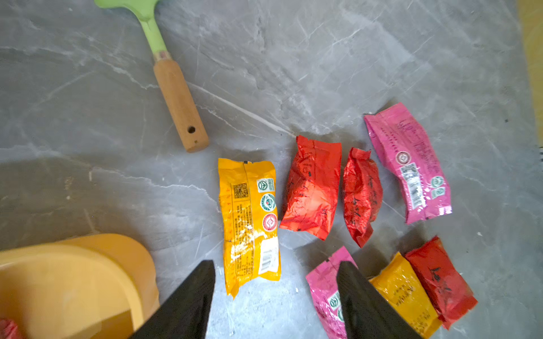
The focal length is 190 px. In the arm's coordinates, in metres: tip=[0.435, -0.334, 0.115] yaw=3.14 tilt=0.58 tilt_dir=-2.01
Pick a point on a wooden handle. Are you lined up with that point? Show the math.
Wooden handle: pixel (176, 96)
Spot straight below the gripper: (250, 230)
Gap right in the picture ≈ -0.064 m
Gap up in the picture ≈ 0.112 m
Picture right, in the arm's axes = (cos(yaw), sin(yaw)) = (cos(3.14), sin(3.14)) = (-1.000, 0.002)
Picture up, in the arm's axes = (-sin(yaw), cos(yaw)) = (-0.002, -1.000)
Move = gap right × picture right + gap up × picture up = -0.064 × (-1.000, 0.002) + 0.112 × (-0.002, -1.000) = (0.064, -0.112) m
Target = tip + move = (0.435, -0.334) + (0.064, -0.112) = (0.499, -0.446) m
Length of the move = √(0.064² + (-0.112)²) = 0.129 m
Lined up (within 0.02 m)? 0.129 ≥ 0.02, so no
